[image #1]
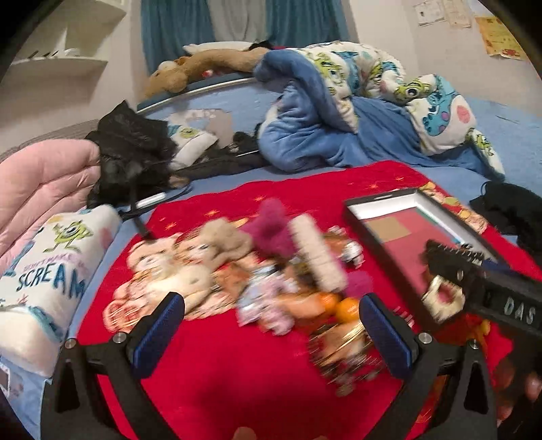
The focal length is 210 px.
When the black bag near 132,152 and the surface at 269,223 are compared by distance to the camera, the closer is the surface at 269,223.
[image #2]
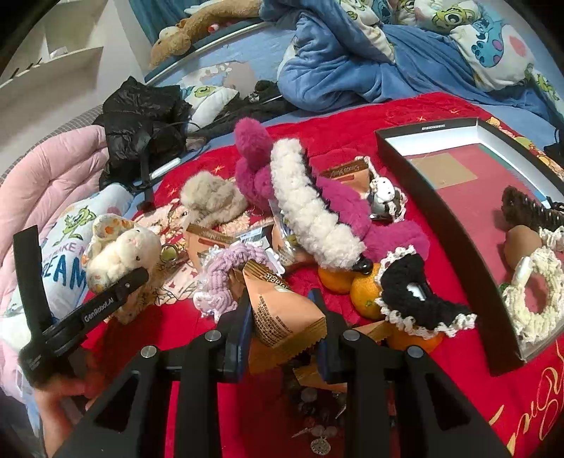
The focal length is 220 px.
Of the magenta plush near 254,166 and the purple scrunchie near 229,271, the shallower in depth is the purple scrunchie.
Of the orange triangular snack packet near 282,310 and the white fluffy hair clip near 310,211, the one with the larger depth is the white fluffy hair clip.
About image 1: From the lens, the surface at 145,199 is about 75.0 centimetres away.
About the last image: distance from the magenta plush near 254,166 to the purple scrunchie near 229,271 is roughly 11.1 centimetres
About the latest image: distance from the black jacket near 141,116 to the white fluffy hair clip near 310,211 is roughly 94.9 centimetres
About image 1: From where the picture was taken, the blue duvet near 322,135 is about 76.1 centimetres away.
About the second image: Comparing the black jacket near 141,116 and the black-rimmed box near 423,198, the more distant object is the black jacket.
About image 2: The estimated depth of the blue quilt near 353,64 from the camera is 50.8 centimetres.
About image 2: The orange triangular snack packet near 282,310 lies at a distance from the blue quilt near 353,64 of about 77.2 centimetres.
